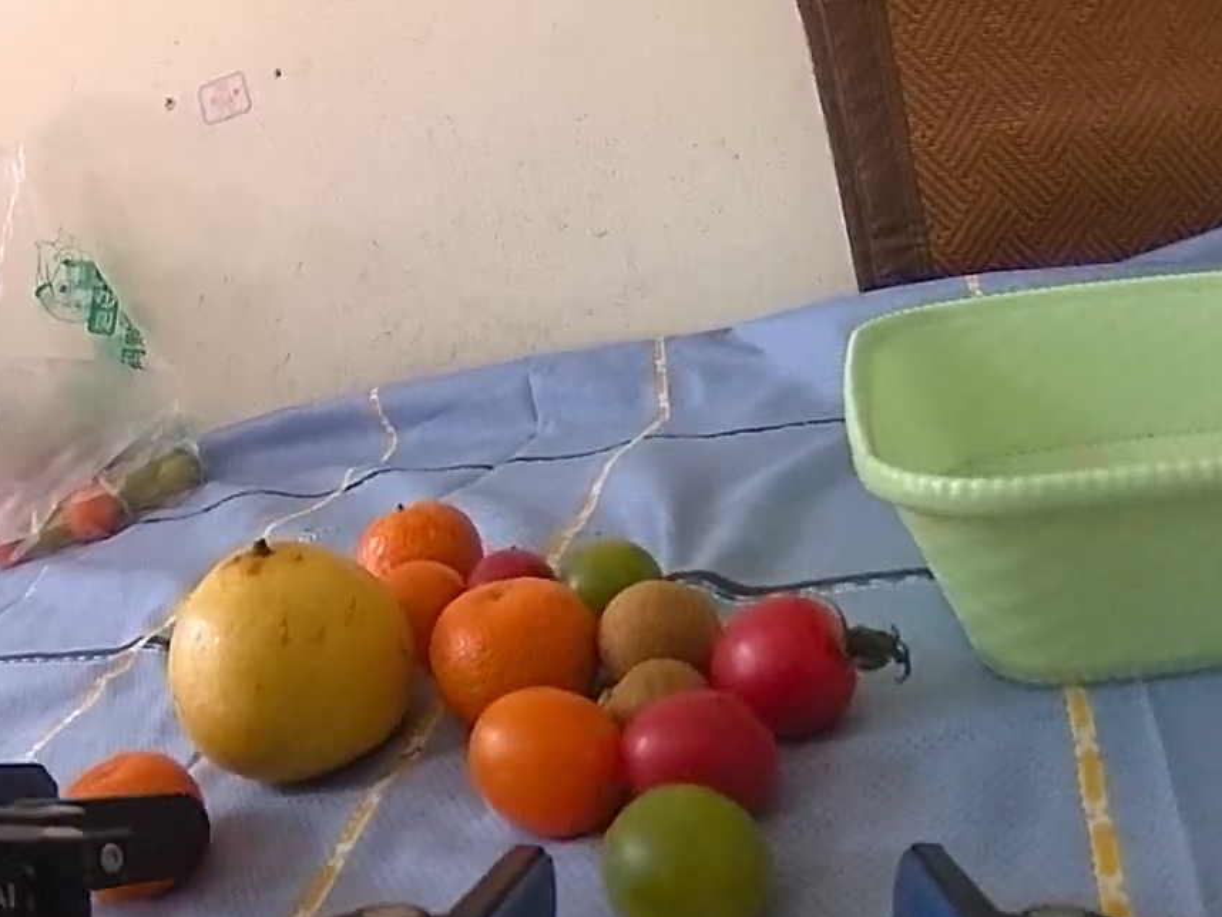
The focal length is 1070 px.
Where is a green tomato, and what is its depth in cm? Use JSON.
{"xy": [688, 869], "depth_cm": 17.0}
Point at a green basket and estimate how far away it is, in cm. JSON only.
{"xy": [1215, 503], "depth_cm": 17.9}
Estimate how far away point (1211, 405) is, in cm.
32.0
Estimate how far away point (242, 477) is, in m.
0.561
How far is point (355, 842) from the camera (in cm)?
22.4
